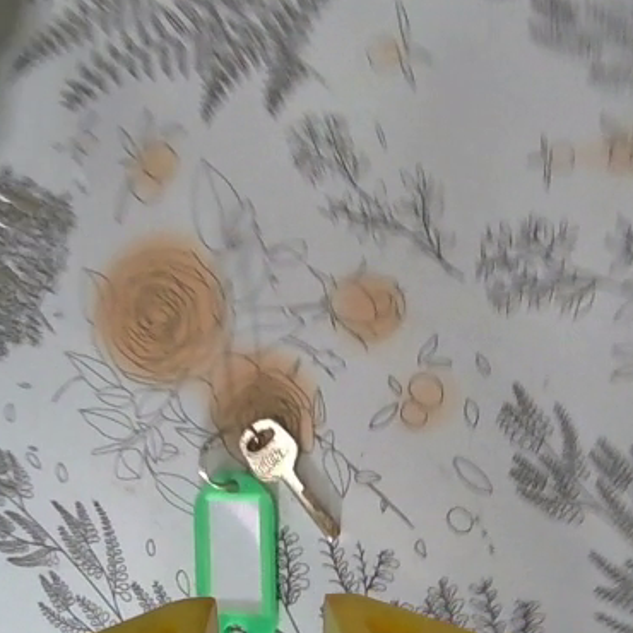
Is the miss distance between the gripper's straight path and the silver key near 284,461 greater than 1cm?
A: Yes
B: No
A
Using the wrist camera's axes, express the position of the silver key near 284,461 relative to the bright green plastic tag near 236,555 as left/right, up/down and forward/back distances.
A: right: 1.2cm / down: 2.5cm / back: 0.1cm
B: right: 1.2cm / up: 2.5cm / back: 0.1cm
B
